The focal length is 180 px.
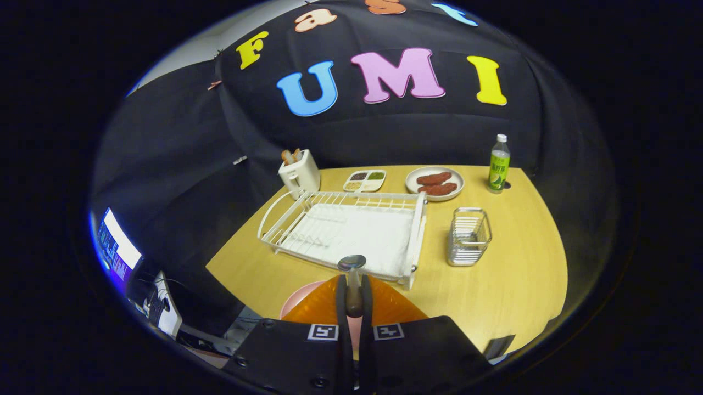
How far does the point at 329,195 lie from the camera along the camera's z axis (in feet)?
1.879

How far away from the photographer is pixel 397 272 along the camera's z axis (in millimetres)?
344

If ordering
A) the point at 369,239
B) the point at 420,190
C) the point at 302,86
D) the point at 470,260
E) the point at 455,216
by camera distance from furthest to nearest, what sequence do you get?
the point at 302,86 → the point at 420,190 → the point at 369,239 → the point at 455,216 → the point at 470,260

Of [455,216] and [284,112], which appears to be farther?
[284,112]

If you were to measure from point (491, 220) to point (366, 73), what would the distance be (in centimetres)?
75.6

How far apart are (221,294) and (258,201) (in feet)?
2.580

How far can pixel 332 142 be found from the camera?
2.750ft

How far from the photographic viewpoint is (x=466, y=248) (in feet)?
0.966

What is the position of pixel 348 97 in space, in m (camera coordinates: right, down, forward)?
(-0.031, -0.530, 0.649)

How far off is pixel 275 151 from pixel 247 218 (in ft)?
1.766

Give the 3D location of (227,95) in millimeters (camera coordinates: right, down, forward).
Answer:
(-803, -781, 685)

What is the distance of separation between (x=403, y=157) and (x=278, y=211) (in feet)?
2.028

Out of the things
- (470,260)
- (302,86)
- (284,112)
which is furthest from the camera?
(284,112)

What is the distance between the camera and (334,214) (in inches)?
22.52

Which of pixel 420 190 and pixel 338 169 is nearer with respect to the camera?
pixel 420 190

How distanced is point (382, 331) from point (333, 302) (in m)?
0.043

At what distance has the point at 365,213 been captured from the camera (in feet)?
1.748

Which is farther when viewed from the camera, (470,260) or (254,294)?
(254,294)

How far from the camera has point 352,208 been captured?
0.570 meters

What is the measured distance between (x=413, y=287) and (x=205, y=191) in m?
1.131

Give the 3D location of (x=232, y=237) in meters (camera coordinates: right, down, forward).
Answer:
(-0.514, 0.159, 0.610)

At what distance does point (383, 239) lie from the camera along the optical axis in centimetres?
43.2

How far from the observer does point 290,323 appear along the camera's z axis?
0.065 metres
